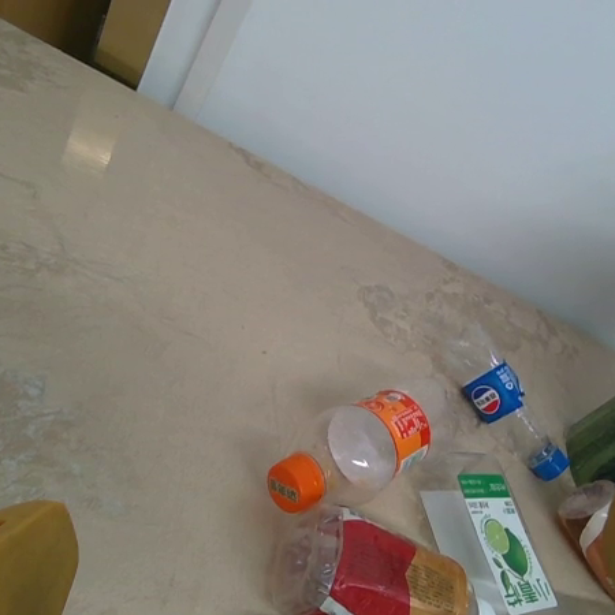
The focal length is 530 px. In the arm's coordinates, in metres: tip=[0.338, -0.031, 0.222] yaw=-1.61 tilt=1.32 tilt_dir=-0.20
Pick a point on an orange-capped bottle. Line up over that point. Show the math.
Orange-capped bottle: pixel (356, 446)
Spot straight below the gripper: below the picture
Error right in the picture ≈ 0.114 m
Error up in the picture ≈ 0.145 m
Picture right, in the arm's axes = (cos(yaw), sin(yaw)) = (cos(-1.61), sin(-1.61)) = (-0.039, -0.999)
Picture up, in the arm's axes = (-sin(yaw), cos(yaw)) = (0.999, -0.039)
Move = error right × picture right + error up × picture up = 0.114 × (-0.039, -0.999) + 0.145 × (0.999, -0.039) = (0.140, -0.120) m
New position = tip + move = (0.338, -0.031) + (0.140, -0.120) = (0.478, -0.151) m
Length of the move = √(0.140² + (-0.120)²) = 0.184 m
Already lined up (within 0.02 m)? 0.184 ≥ 0.02, so no
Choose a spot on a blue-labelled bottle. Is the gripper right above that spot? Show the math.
Blue-labelled bottle: pixel (499, 391)
Spot straight below the gripper: below the picture
Error right in the picture ≈ 0.276 m
Error up in the picture ≈ 0.264 m
Picture right, in the arm's axes = (cos(yaw), sin(yaw)) = (cos(-1.61), sin(-1.61)) = (-0.039, -0.999)
Picture up, in the arm's axes = (-sin(yaw), cos(yaw)) = (0.999, -0.039)
Move = error right × picture right + error up × picture up = 0.276 × (-0.039, -0.999) + 0.264 × (0.999, -0.039) = (0.253, -0.286) m
New position = tip + move = (0.338, -0.031) + (0.253, -0.286) = (0.591, -0.317) m
Length of the move = √(0.253² + (-0.286)²) = 0.382 m
Lined up (within 0.02 m)? 0.382 ≥ 0.02, so no
